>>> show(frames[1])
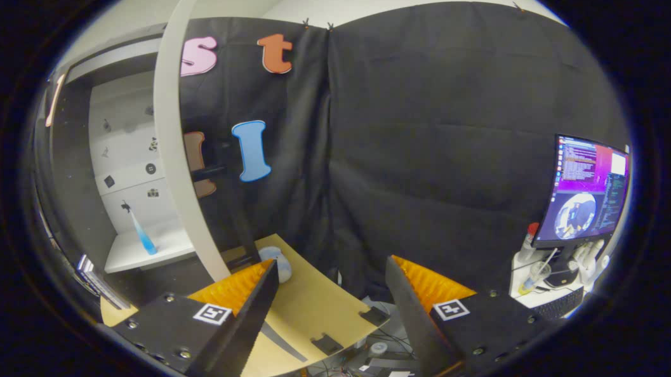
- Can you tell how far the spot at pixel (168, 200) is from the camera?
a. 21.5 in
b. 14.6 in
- a
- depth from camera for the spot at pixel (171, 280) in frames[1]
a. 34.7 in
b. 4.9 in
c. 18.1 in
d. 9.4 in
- c
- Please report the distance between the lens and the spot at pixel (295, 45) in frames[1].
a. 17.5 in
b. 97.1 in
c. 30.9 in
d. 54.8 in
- a
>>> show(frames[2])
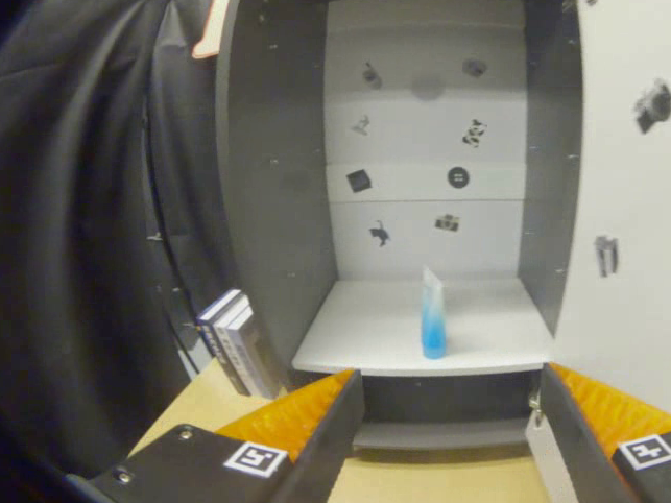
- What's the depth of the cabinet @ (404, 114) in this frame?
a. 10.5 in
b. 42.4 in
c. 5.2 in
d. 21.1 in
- d
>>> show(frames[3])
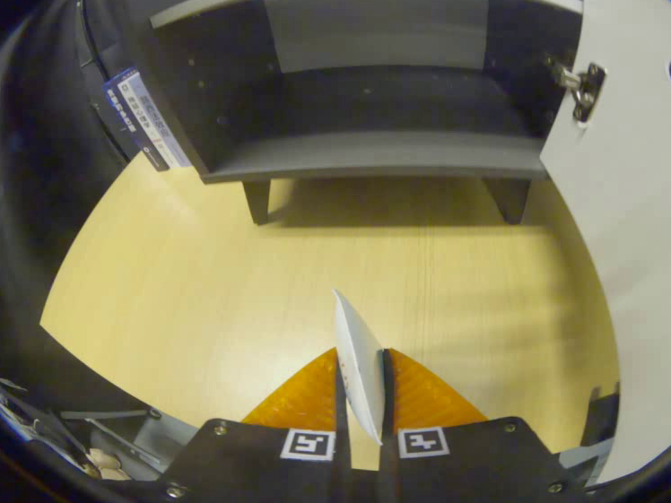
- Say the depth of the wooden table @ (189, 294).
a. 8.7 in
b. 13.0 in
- b
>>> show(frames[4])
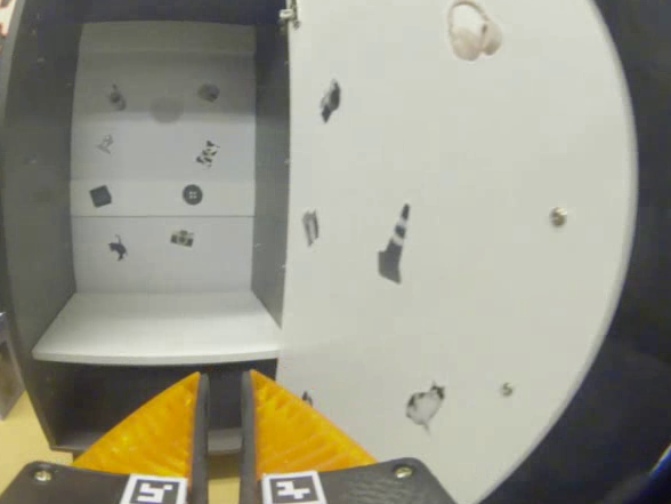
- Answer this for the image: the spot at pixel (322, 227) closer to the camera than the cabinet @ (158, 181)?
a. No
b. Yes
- b
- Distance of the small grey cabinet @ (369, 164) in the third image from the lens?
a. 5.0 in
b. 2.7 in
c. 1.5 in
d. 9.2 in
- d
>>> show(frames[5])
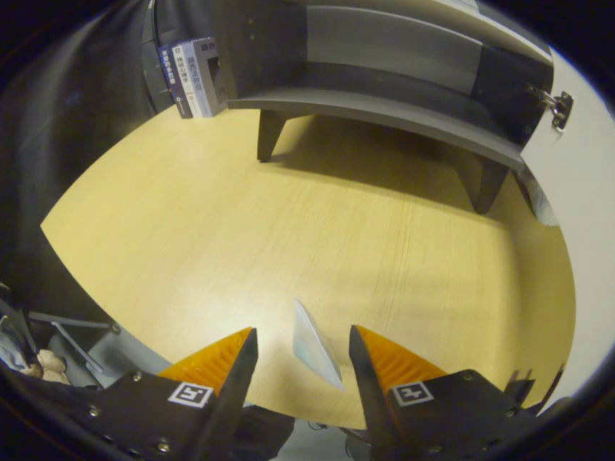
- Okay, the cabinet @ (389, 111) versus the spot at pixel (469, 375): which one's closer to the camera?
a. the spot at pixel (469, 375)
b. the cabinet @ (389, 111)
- a
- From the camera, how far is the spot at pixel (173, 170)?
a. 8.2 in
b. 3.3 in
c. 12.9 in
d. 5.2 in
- c
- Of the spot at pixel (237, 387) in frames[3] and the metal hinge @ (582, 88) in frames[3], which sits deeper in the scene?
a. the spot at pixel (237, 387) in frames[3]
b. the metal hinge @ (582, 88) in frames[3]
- a
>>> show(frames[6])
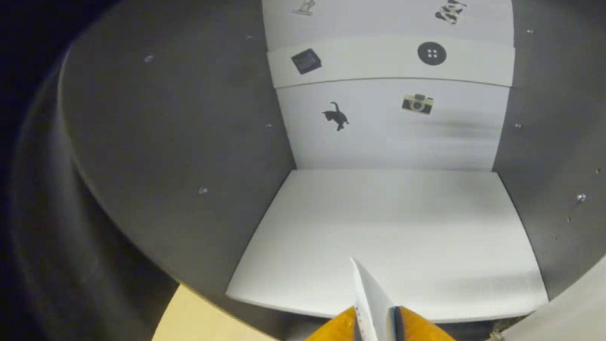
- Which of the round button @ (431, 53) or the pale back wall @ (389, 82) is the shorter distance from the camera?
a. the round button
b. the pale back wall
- a
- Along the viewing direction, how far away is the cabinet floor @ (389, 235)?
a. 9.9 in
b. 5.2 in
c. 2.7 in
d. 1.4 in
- a
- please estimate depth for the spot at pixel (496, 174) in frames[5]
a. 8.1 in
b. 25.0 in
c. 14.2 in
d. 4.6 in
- a
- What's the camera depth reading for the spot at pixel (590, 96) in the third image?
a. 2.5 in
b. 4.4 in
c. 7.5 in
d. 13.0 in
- b
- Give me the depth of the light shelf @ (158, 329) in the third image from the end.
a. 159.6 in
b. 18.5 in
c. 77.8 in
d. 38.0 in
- b
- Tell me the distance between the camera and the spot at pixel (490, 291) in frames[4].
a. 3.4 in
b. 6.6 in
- b
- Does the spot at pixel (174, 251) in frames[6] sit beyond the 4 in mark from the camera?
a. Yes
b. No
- a
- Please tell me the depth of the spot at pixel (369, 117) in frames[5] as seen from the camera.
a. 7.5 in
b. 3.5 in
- a
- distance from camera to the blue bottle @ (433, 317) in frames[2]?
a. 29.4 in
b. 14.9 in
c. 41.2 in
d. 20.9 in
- b
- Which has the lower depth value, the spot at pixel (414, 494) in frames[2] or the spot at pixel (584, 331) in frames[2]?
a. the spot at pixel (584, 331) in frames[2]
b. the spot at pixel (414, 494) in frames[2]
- a
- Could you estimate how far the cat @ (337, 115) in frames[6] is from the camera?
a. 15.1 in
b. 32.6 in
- a
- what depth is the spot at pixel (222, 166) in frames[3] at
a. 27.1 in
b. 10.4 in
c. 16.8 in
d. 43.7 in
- b
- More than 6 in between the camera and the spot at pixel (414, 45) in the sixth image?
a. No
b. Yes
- b
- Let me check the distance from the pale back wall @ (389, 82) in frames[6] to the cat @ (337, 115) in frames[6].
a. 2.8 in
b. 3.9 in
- b
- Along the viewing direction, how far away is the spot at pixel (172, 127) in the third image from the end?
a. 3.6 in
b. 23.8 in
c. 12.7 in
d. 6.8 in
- b
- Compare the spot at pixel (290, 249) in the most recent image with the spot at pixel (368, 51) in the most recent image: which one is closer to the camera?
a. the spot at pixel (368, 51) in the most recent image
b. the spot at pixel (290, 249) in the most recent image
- b
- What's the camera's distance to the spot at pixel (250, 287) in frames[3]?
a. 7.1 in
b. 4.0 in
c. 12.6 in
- c
